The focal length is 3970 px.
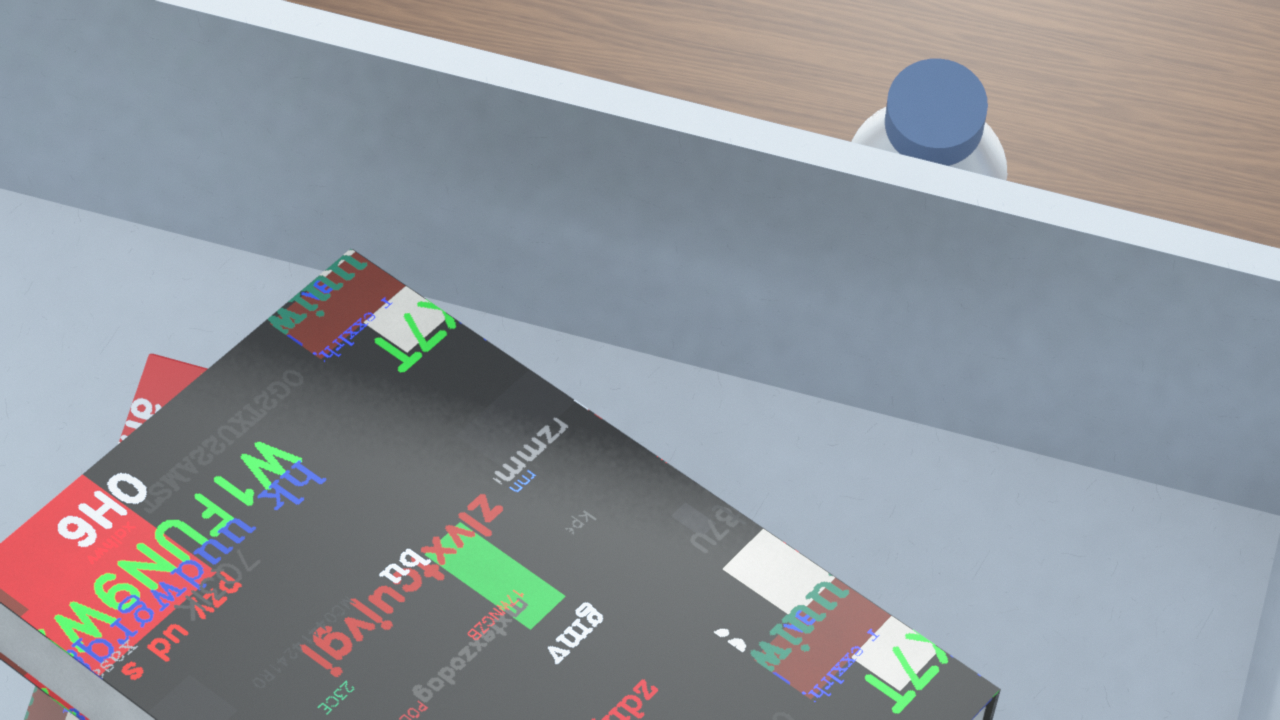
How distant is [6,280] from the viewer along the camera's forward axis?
131.6 centimetres

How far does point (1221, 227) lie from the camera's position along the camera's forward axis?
228.9 cm

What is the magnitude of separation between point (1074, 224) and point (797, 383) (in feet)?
0.579

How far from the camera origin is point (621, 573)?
112.6 centimetres

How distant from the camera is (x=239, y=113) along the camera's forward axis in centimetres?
122.4

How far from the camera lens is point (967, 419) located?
4.210ft

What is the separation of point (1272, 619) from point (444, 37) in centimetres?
119.3

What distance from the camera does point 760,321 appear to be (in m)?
1.258

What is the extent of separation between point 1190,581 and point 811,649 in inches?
8.11

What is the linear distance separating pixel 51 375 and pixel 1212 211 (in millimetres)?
1124

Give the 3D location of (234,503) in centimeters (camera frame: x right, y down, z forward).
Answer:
(-11.5, 4.1, 113.0)

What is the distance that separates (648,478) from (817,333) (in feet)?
0.413

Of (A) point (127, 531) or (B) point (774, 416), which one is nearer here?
(A) point (127, 531)

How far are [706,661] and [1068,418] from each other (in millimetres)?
203

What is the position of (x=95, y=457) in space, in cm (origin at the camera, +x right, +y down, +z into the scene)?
(-17.7, 3.2, 129.1)

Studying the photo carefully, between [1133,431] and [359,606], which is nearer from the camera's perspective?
[359,606]

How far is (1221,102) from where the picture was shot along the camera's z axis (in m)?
2.321

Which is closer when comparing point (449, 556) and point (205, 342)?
point (449, 556)

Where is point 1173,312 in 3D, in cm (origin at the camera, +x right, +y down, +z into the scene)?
(15.7, -1.4, 117.1)

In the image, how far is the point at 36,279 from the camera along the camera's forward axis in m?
1.316

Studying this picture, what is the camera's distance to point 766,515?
4.212 ft
